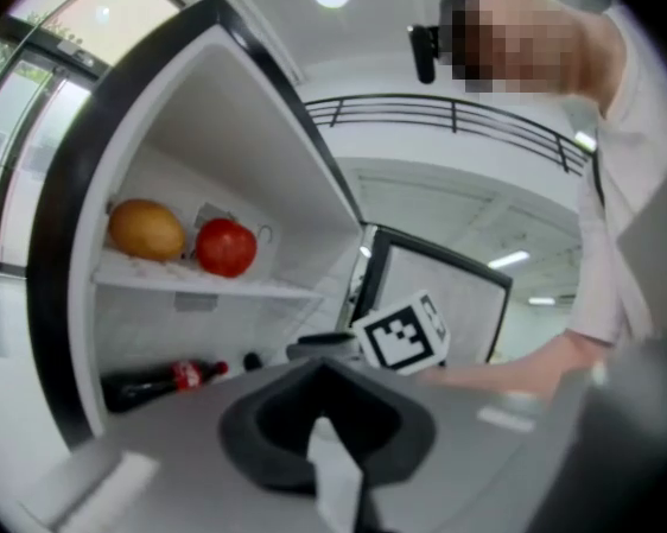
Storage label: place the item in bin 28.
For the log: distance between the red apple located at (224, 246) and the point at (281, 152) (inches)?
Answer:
4.8 inches
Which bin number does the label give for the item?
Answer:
The label gives bin 28.
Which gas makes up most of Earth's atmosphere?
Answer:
Nitrogen
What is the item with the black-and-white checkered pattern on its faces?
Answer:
It is a white cube with black-and-white fiducial markers on it.
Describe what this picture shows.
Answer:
A wrist or gripper camera looks into an open white compartment with a dark frame that holds a few food and drink items, while a person stands to the right.
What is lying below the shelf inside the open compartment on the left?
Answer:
A dark bottle with a red cap
